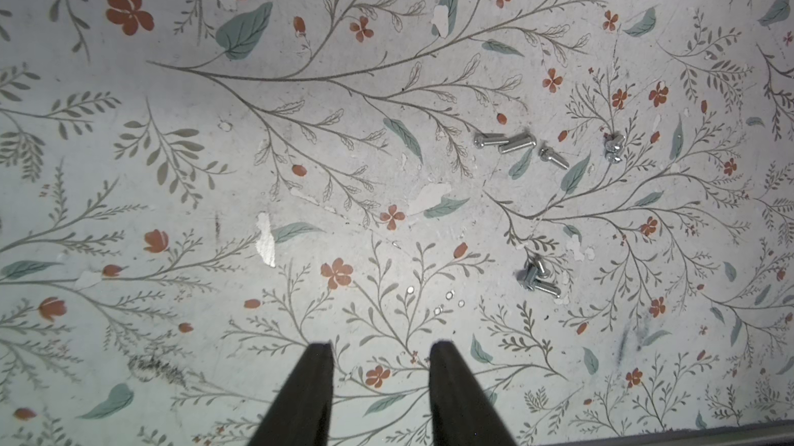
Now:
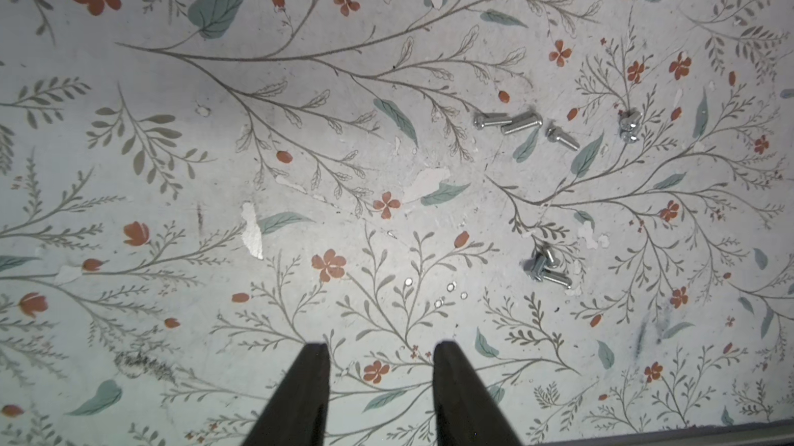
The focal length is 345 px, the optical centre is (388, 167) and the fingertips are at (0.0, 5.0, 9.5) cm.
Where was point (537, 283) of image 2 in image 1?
[529, 292]
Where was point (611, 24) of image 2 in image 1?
[598, 55]
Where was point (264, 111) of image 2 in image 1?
[282, 127]
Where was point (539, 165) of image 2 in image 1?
[533, 182]
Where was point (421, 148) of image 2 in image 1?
[425, 164]
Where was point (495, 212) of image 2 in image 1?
[491, 225]
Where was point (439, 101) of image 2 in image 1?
[443, 121]
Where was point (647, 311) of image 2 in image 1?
[628, 320]
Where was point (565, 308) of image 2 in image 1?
[554, 316]
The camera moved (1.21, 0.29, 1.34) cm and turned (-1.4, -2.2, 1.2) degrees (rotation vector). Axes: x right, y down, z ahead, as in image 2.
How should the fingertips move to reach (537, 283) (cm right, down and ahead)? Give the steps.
Same point in image 1: (529, 292)
Lens distortion: small
With the camera's turn undone = (529, 292) rotated by (1.4, 2.2, -1.2) degrees = (546, 281)
Disparity in x = 546 - 537 = 9 px, too small to triangulate
Depth by eye ~ 23.2 cm
Right of the camera ~ 10.2 cm
Down from the camera ~ 7.4 cm
From the fingertips = (right, down, depth) - fingertips = (10.2, 7.4, 23.2) - (0.0, 5.0, 9.5) = (10.2, 2.4, 13.7) cm
Is that point where the fingertips would close? no
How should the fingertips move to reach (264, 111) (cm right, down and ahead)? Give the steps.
Same point in image 1: (282, 127)
Lens distortion: small
With the camera's turn undone = (282, 127) rotated by (1.4, 2.2, -1.2) degrees = (295, 121)
Disparity in x = 295 - 264 = 31 px
Pixels from centre = 295 - 388 = -93 px
Depth = (focal length * move right - pixels from centre * move ahead) / disparity = (345 * 1.21 - (-93) * 1.34) / 31 = (417.45 - (-124.62)) / 31 = 542.07 / 31 = 17.5 cm
Right of the camera ~ -6.3 cm
Down from the camera ~ -2.6 cm
From the fingertips = (right, down, depth) - fingertips = (-6.3, -2.6, 17.5) - (0.0, 5.0, 9.5) = (-6.3, -7.6, 8.0) cm
Is that point where the fingertips would close? no
